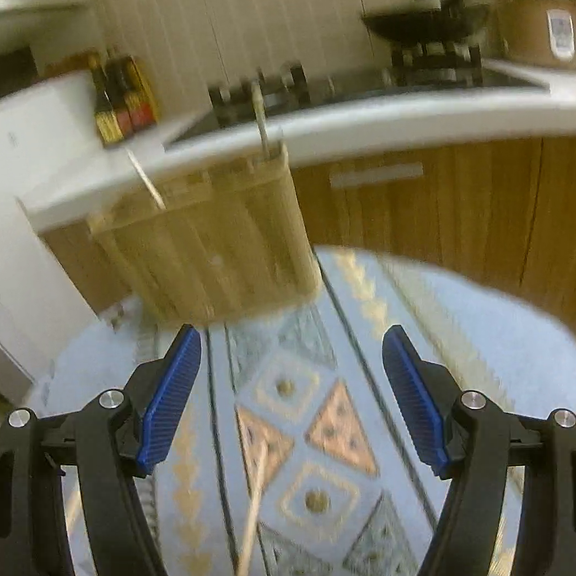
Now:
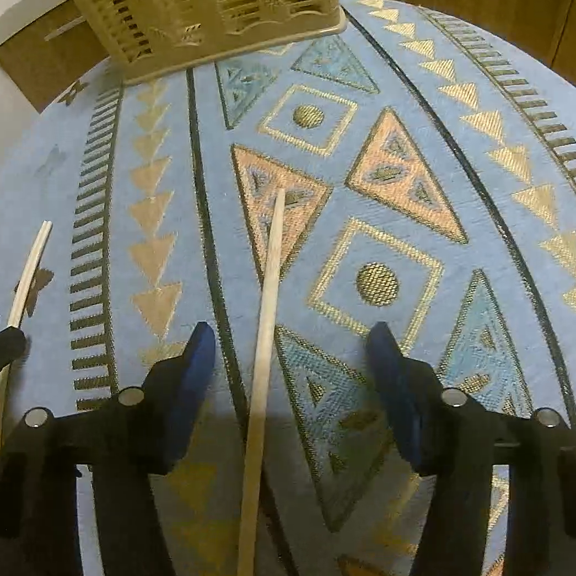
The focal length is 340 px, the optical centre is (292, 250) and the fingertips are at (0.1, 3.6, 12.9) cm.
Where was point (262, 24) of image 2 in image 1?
[257, 300]
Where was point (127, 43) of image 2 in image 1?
[160, 304]
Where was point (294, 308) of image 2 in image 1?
[268, 511]
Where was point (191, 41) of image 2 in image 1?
[206, 312]
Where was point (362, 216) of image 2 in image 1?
[313, 461]
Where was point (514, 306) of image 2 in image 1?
[408, 513]
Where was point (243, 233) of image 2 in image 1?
[241, 465]
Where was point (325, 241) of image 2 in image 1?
[289, 475]
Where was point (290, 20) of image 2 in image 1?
[277, 293]
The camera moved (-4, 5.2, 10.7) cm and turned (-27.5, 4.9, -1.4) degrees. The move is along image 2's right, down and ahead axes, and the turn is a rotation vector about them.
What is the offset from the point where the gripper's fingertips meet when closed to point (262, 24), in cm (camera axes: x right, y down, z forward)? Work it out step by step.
In image 1: (257, 300)
Lens distortion: too large to triangulate
Depth by eye ≈ 20.2 cm
Right of the camera ≈ -2.2 cm
Down from the camera ≈ -16.1 cm
From the fingertips = (right, down, depth) - fingertips = (-2.2, -16.1, 20.2) - (0.1, 3.6, 12.9) = (-2.3, -19.7, 7.3) cm
Would the fingertips close on that exact spot? no
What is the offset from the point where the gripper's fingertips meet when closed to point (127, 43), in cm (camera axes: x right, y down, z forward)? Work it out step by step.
In image 1: (160, 304)
Lens distortion: too large to triangulate
Depth by eye ≈ 19.9 cm
Right of the camera ≈ -12.6 cm
Down from the camera ≈ -15.7 cm
From the fingertips = (right, down, depth) - fingertips = (-12.6, -15.7, 19.9) - (0.1, 3.6, 12.9) = (-12.7, -19.3, 7.0) cm
Would the fingertips close on that exact spot? no
